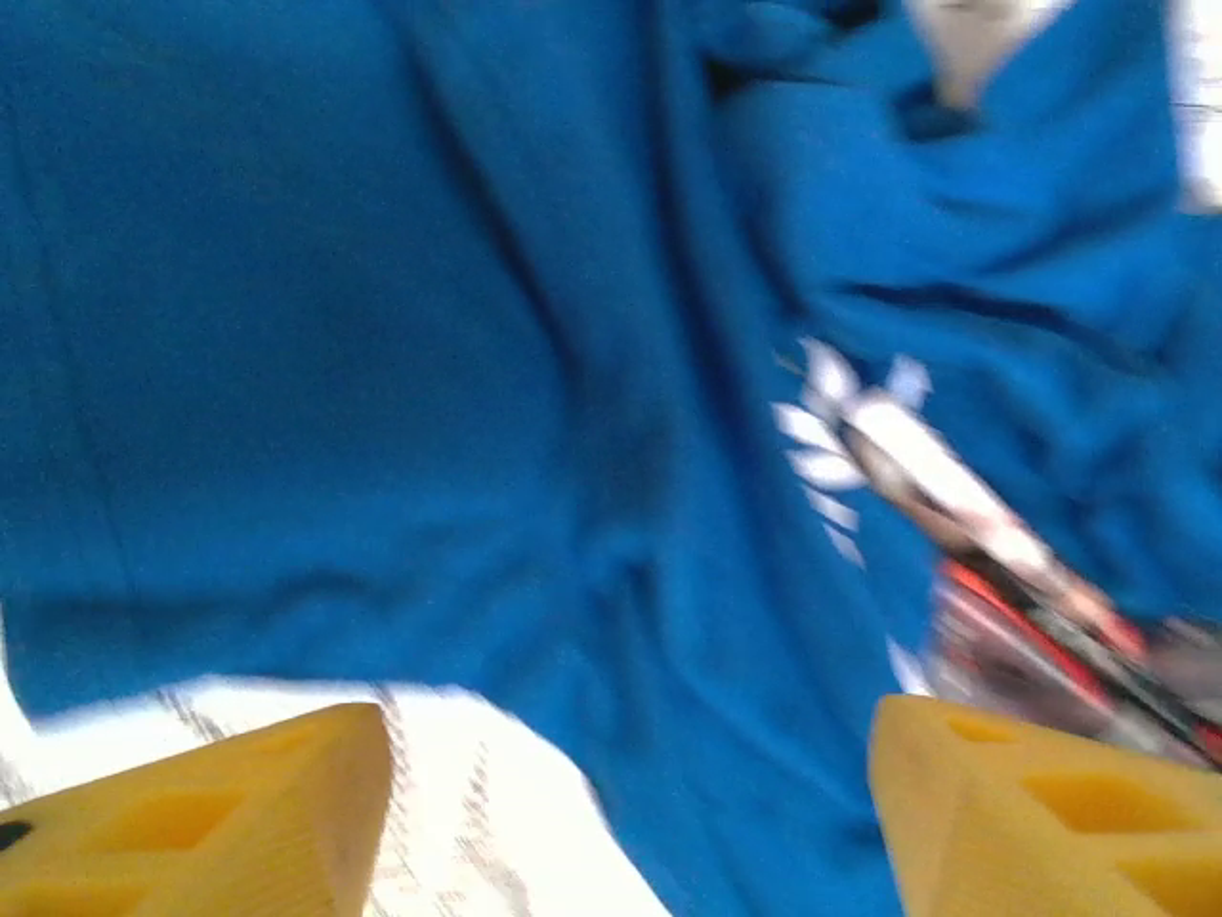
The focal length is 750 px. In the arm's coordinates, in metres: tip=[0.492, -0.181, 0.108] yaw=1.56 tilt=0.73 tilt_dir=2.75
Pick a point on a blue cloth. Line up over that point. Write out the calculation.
Blue cloth: pixel (401, 304)
Where the gripper would land: (519, 683)
Error right in the image ≈ -0.030 m
Error up in the image ≈ 0.087 m
Image right, in the arm's axes = (cos(yaw), sin(yaw)) = (cos(1.56), sin(1.56)) = (0.011, 1.000)
Image up, in the arm's axes = (-sin(yaw), cos(yaw)) = (-1.000, 0.011)
Move = error right * image right + error up * image up = -0.030 * (0.011, 1.000) + 0.087 * (-1.000, 0.011) = (-0.087, -0.029) m
New position = tip + move = (0.492, -0.181) + (-0.087, -0.029) = (0.405, -0.210) m
Distance to move = sqrt((-0.087)^2 + (-0.029)^2) = 0.092 m
Lined up before moving (within 0.02 m)? 0.092 >= 0.02, so no
